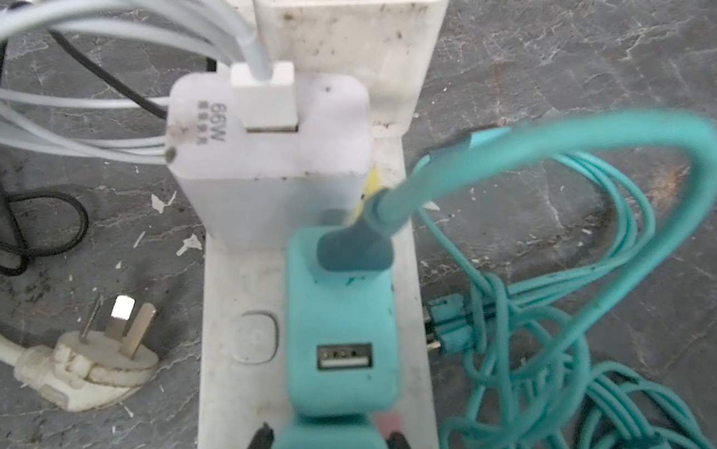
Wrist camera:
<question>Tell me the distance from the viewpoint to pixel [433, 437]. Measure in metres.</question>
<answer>The distance from the camera to pixel [433, 437] is 0.112 metres.</answer>
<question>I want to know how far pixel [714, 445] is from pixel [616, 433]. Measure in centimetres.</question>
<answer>The distance from pixel [714, 445] to pixel [616, 433] is 4.3 centimetres.</answer>
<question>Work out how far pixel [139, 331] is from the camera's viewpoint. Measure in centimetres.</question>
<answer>In camera coordinates, pixel [139, 331] has a depth of 13.6 centimetres.</answer>
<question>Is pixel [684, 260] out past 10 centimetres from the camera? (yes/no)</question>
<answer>yes</answer>
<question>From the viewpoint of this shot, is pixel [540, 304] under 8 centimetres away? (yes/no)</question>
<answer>no</answer>
